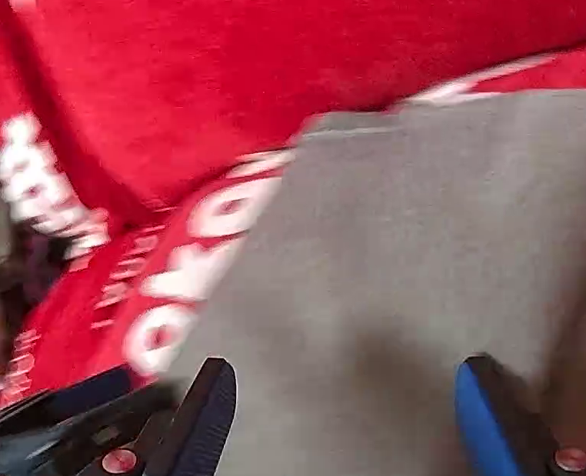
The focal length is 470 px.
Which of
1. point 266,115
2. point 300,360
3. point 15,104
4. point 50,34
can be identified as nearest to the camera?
point 300,360

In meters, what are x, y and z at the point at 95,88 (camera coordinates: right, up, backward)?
(-0.198, 0.147, -0.425)

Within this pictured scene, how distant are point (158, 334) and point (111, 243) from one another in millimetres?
384

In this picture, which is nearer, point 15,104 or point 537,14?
point 537,14

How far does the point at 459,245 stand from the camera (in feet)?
0.545

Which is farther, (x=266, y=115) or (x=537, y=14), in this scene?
(x=266, y=115)

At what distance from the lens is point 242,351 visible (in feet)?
0.670

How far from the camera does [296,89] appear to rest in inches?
12.68

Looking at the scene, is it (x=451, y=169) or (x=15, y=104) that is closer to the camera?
(x=451, y=169)

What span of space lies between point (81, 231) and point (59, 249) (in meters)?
0.095

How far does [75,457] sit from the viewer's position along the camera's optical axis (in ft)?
0.488

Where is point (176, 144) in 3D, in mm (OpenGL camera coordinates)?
(-113, 89, -441)

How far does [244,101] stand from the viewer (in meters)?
0.351

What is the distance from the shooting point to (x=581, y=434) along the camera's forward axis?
0.113 meters

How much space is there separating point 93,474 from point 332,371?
0.107 m

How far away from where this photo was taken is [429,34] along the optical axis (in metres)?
0.242

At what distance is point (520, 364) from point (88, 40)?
41.9cm

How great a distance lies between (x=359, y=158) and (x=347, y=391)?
0.135 meters

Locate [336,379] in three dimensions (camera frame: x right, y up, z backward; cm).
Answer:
(1.5, -5.1, -16.4)

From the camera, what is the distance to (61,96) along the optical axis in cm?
53.0

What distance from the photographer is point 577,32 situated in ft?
0.667

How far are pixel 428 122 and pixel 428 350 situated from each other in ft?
0.415

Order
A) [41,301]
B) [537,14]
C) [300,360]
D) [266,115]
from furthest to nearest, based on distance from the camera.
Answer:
[41,301]
[266,115]
[537,14]
[300,360]
